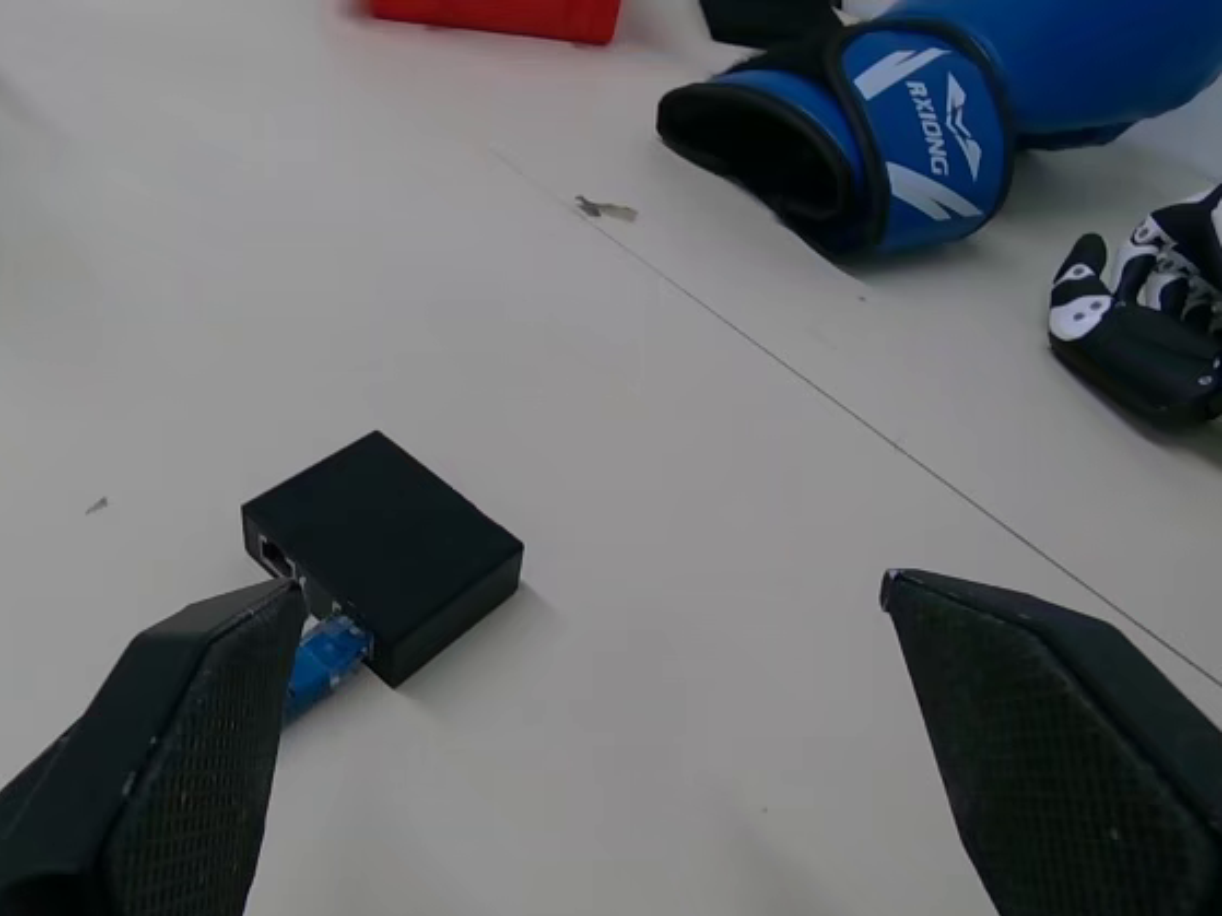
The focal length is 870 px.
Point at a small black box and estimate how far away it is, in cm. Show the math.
Location: (383, 545)
Endpoints: (304, 472), (468, 626)
Size in pixels = sqrt((468 - 304)^2 + (626 - 472)^2) = 225 px
True size: about 5.6 cm
Depth = focal length * true size / size in pixels = 870 * 5.6 / 225 = 21.7 cm
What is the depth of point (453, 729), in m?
0.195
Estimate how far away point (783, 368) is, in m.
0.318
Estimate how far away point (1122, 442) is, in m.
0.327
